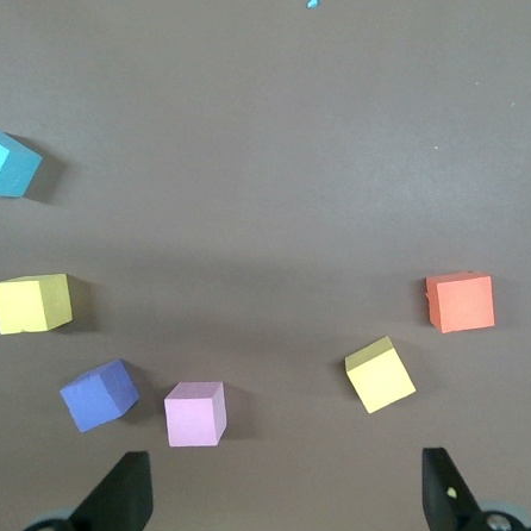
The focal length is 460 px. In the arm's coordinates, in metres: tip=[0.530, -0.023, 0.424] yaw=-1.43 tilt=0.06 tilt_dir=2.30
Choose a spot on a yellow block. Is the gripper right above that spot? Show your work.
Yellow block: pixel (378, 374)
Spot straight below the gripper: (323, 284)
Gap right in the image: about 0.065 m
Gap up in the image: about -0.098 m
Image right, in the arm's axes = (cos(yaw), sin(yaw)) = (cos(-1.43), sin(-1.43)) = (0.140, -0.990)
Image up, in the arm's axes = (-sin(yaw), cos(yaw)) = (0.990, 0.140)
Move = gap right * image right + gap up * image up = 0.065 * (0.140, -0.990) + (-0.098) * (0.990, 0.140) = (-0.088, -0.078) m
Goal = tip + move = (0.530, -0.023) + (-0.088, -0.078) = (0.442, -0.101) m
Length of the move = sqrt((-0.088)^2 + (-0.078)^2) = 0.118 m
Lined up (within 0.02 m)? 0.118 >= 0.02, so no
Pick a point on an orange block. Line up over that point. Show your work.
Orange block: pixel (460, 297)
Spot straight below the gripper: (323, 284)
Gap right in the image: about 0.157 m
Gap up in the image: about -0.006 m
Image right, in the arm's axes = (cos(yaw), sin(yaw)) = (cos(-1.43), sin(-1.43)) = (0.140, -0.990)
Image up, in the arm's axes = (-sin(yaw), cos(yaw)) = (0.990, 0.140)
Move = gap right * image right + gap up * image up = 0.157 * (0.140, -0.990) + (-0.006) * (0.990, 0.140) = (0.016, -0.156) m
Goal = tip + move = (0.530, -0.023) + (0.016, -0.156) = (0.546, -0.179) m
Length of the move = sqrt(0.016^2 + (-0.156)^2) = 0.157 m
Already lined up (within 0.02 m)? 0.157 >= 0.02, so no
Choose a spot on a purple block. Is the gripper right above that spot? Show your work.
Purple block: pixel (194, 405)
Spot straight below the gripper: (323, 284)
Gap right in the image: about -0.155 m
Gap up in the image: about -0.138 m
Image right, in the arm's axes = (cos(yaw), sin(yaw)) = (cos(-1.43), sin(-1.43)) = (0.140, -0.990)
Image up, in the arm's axes = (-sin(yaw), cos(yaw)) = (0.990, 0.140)
Move = gap right * image right + gap up * image up = -0.155 * (0.140, -0.990) + (-0.138) * (0.990, 0.140) = (-0.158, 0.134) m
Goal = tip + move = (0.530, -0.023) + (-0.158, 0.134) = (0.372, 0.111) m
Length of the move = sqrt((-0.158)^2 + 0.134^2) = 0.207 m
Lined up (within 0.02 m)? 0.207 >= 0.02, so no
